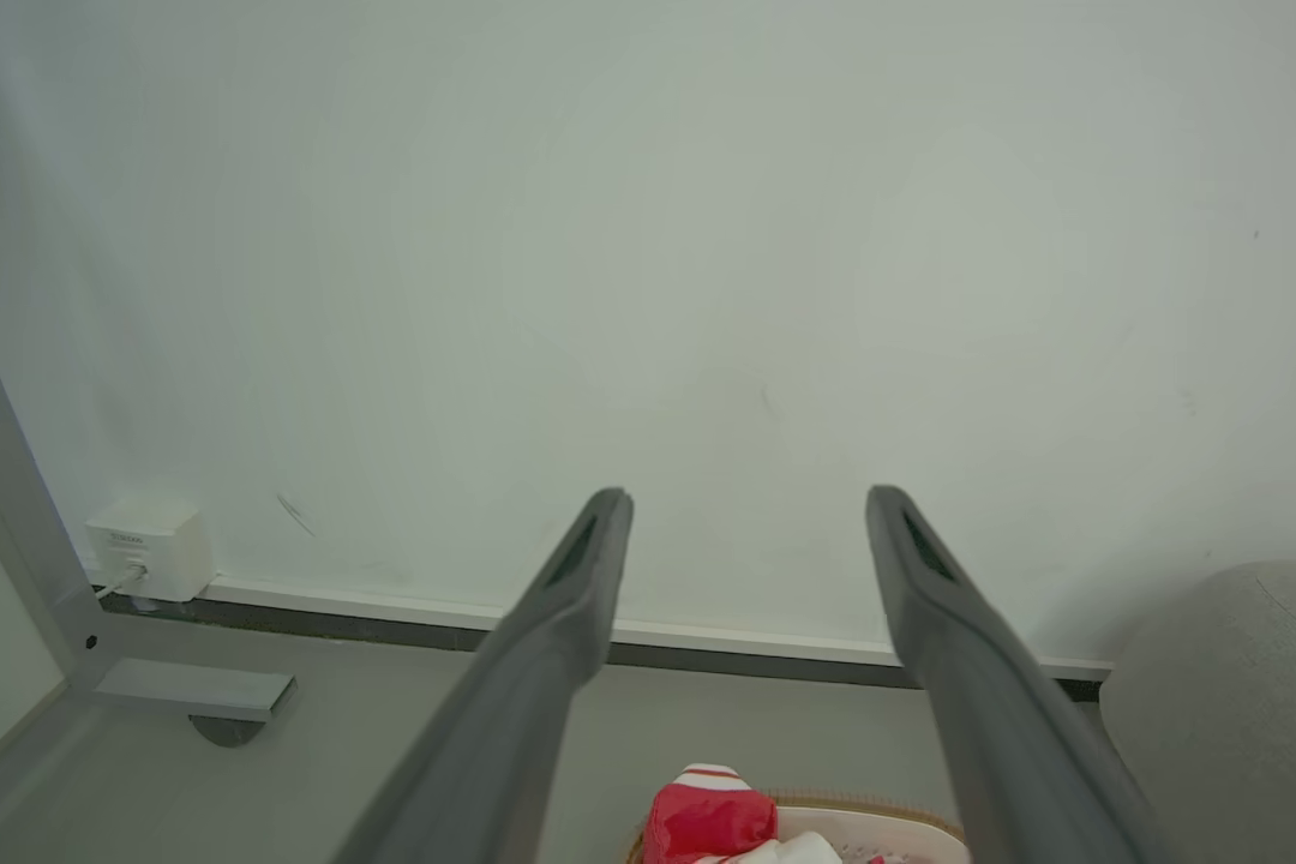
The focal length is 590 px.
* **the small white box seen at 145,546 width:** 10.4 centimeters
